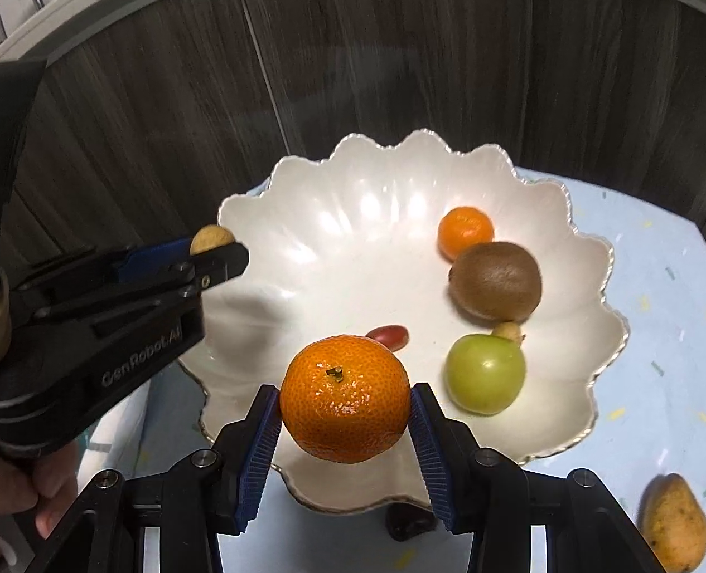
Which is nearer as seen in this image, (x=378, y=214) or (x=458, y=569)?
(x=458, y=569)

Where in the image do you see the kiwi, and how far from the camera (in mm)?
[495,281], 197 mm

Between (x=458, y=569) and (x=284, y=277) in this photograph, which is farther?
(x=284, y=277)

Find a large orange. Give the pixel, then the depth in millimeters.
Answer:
(346, 398), 99 millimeters

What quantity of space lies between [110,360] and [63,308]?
3.5cm

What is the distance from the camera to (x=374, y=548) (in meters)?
0.15

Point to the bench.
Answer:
(683, 320)

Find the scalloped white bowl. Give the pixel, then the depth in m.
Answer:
(551,209), 0.222 m

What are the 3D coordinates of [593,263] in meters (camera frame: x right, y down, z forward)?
(0.158, -0.017, 0.187)

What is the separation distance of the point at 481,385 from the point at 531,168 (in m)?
0.58

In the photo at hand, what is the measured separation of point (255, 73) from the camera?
0.36 metres

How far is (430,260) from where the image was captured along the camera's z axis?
0.27m

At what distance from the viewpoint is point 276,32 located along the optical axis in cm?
32.7

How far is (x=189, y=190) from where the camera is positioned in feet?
1.44

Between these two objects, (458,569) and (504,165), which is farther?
(504,165)

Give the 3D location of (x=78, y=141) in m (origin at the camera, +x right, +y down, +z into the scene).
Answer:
(-0.353, -0.195, 0.311)

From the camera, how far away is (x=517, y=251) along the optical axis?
0.20 meters

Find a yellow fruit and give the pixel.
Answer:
(676, 525)

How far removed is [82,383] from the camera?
64 mm

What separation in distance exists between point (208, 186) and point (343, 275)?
11.62 inches

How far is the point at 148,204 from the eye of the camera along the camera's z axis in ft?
1.39

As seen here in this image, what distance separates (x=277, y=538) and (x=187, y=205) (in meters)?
0.45
